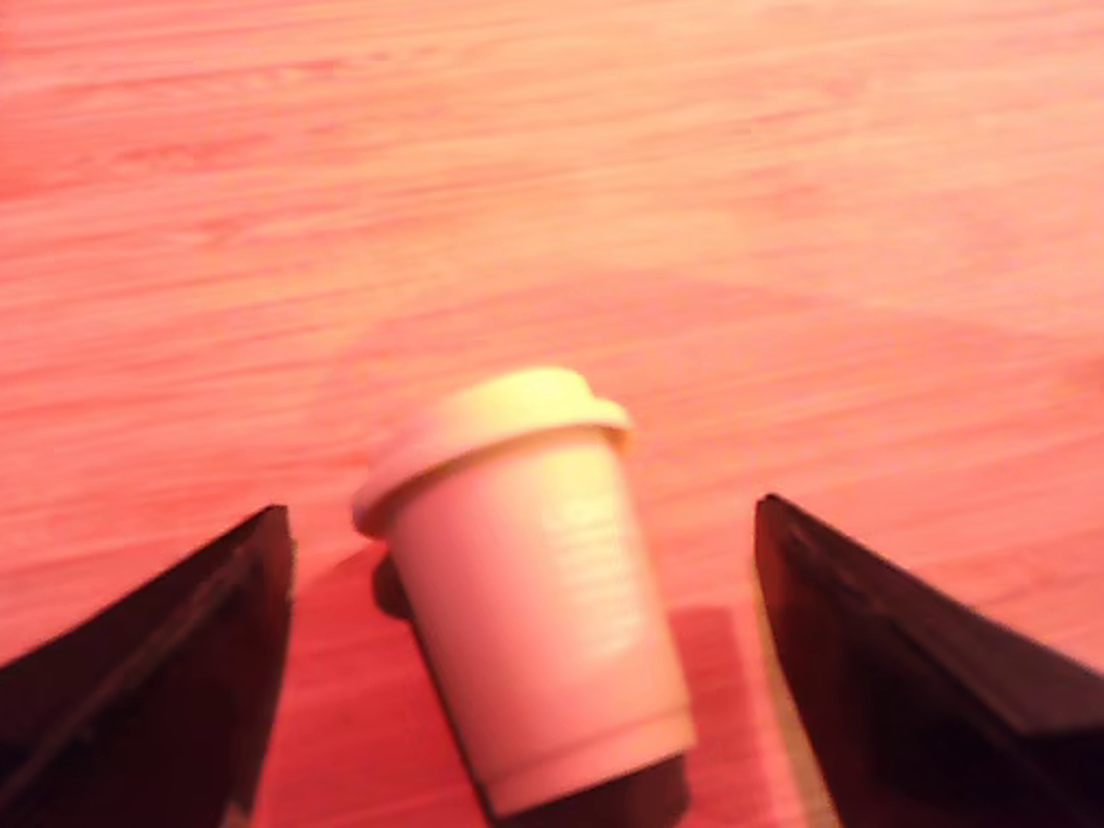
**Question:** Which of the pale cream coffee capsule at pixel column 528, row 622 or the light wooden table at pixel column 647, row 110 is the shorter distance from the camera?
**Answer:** pale cream coffee capsule

